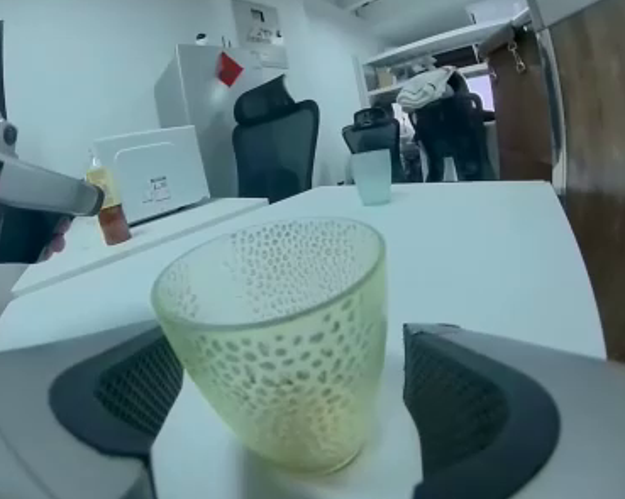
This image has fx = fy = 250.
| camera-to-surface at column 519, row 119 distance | 44 cm |
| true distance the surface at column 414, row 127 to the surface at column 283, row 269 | 184 cm |
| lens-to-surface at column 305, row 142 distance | 94 cm |
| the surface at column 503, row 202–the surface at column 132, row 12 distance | 223 cm |
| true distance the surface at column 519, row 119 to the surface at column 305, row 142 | 72 cm |
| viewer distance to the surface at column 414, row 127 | 158 cm |
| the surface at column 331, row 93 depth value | 250 cm |
